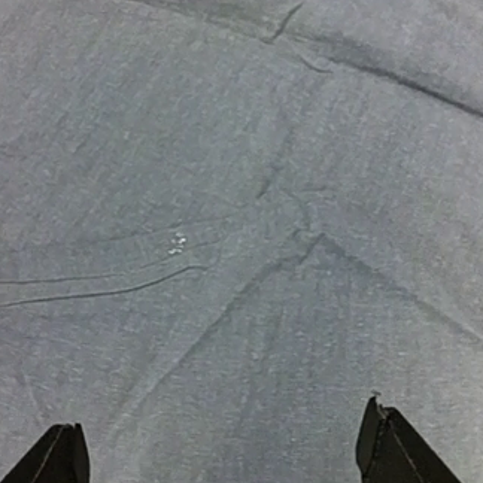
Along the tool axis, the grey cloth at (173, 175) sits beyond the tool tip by 142 mm.
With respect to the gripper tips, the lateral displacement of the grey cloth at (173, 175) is 14 mm left.
